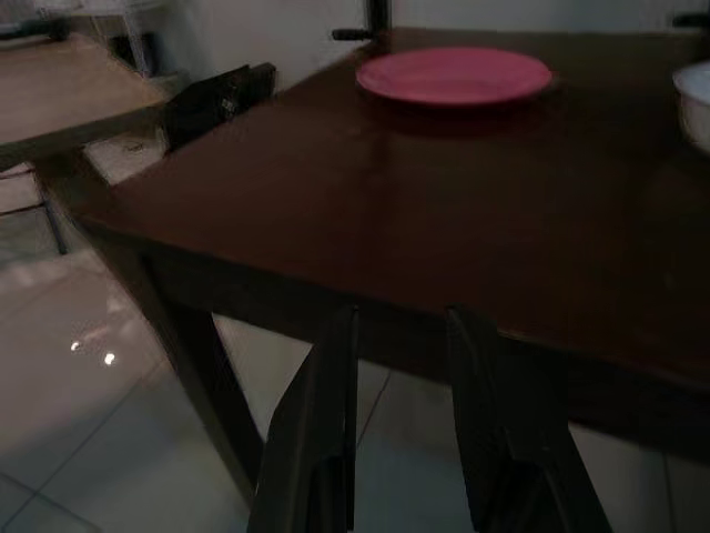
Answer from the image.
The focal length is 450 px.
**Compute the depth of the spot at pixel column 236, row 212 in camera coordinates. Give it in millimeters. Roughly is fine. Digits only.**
310

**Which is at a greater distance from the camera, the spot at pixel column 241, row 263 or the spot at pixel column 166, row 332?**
spot at pixel column 166, row 332

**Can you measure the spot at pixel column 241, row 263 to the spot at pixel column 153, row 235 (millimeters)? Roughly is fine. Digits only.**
77

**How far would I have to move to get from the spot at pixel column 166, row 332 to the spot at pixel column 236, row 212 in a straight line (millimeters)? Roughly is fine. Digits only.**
151

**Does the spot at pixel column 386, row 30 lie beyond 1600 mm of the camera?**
Nope

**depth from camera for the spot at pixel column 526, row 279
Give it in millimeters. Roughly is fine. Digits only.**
238

